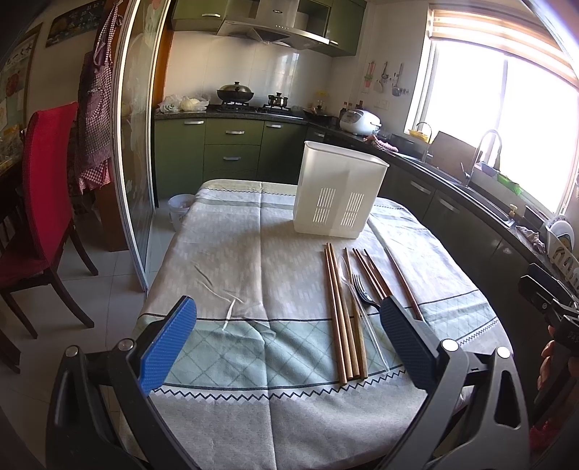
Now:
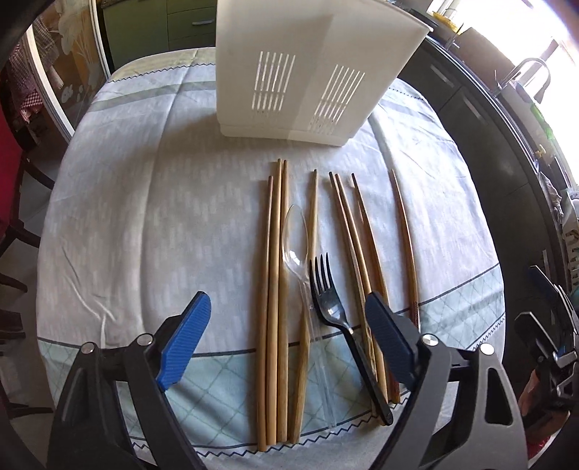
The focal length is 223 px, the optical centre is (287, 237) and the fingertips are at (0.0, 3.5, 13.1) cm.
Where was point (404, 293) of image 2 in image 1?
[405, 299]
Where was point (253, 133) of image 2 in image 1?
[312, 231]
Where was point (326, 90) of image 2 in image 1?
[347, 206]
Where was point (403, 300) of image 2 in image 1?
[406, 302]
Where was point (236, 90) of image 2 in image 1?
[308, 206]
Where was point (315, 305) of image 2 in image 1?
[359, 296]
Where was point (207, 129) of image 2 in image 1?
[286, 228]
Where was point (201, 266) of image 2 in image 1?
[297, 281]
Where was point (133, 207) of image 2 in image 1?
[253, 254]
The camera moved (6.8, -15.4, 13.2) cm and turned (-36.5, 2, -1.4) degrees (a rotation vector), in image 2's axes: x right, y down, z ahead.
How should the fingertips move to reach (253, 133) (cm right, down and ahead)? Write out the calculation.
In image 1: (312, 231)
Lens distortion: too large to triangulate
Depth by eye ~ 19.3 cm
Right of the camera ~ -3.2 cm
Down from the camera ~ -9.8 cm
From the fingertips = (right, down, depth) - fingertips = (-3.2, -9.8, 19.3) - (0.0, 3.5, 13.1) = (-3.2, -13.3, 6.2) cm
Between the fingers? no
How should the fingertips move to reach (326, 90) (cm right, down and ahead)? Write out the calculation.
In image 1: (347, 206)
Lens distortion: too large to triangulate
Depth by eye ~ 14.6 cm
Right of the camera ~ 3.0 cm
Down from the camera ~ -11.5 cm
From the fingertips = (right, down, depth) - fingertips = (3.0, -11.5, 14.6) - (0.0, 3.5, 13.1) = (3.0, -15.0, 1.5) cm
Between the fingers? no
